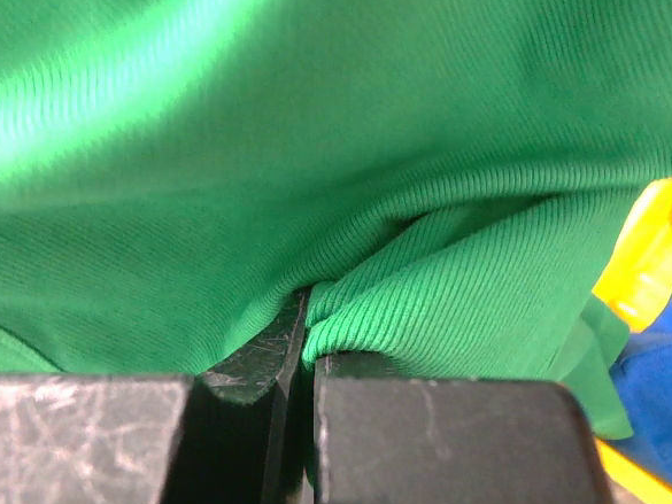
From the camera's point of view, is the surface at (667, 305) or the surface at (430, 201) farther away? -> The surface at (667, 305).
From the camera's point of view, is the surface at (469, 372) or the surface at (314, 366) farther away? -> The surface at (469, 372).
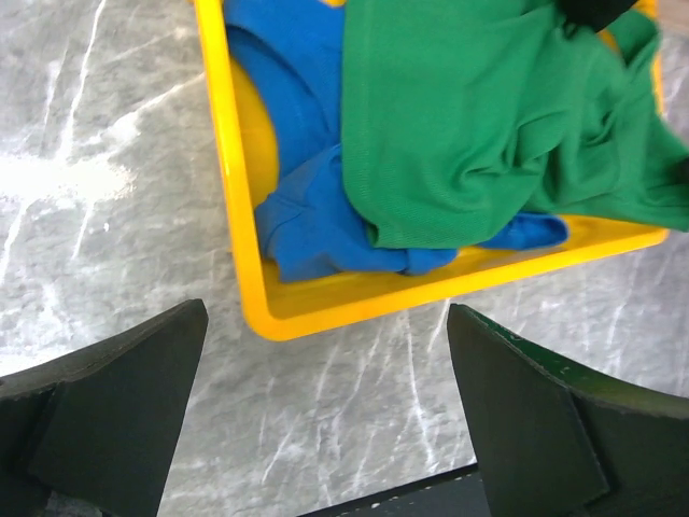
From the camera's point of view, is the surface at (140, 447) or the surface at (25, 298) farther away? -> The surface at (25, 298).
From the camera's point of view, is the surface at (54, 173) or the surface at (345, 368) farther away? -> The surface at (345, 368).
